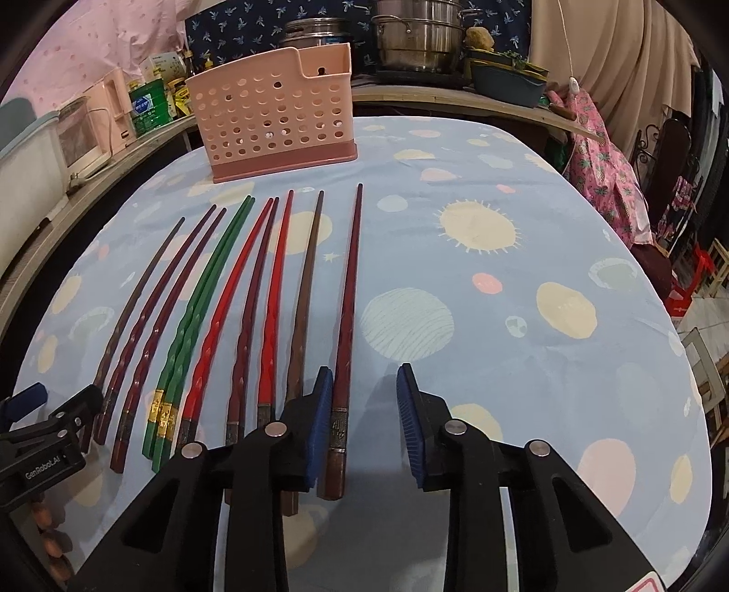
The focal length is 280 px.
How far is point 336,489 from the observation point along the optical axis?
0.096m

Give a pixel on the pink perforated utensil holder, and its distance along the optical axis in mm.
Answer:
[278,123], 250 mm

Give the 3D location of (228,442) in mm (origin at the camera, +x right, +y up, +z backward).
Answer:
(-63, -62, -107)

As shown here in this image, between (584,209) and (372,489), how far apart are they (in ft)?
1.056

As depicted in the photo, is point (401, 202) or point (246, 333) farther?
point (401, 202)

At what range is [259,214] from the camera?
229 millimetres

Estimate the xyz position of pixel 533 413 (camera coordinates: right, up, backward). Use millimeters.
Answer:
(80, -51, -111)

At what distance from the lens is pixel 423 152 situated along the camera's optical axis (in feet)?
0.995

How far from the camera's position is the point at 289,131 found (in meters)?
0.263

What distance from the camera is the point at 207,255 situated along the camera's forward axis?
7.87 inches

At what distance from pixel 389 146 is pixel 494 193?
0.519 ft

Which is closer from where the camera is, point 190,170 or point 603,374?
point 603,374

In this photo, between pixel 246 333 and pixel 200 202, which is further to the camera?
pixel 200 202

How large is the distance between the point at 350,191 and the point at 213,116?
7.69 inches

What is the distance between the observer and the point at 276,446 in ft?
0.227

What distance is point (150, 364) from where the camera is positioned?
0.451 ft

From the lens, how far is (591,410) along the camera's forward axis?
105 mm

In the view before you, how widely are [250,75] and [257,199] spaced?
5.61 inches
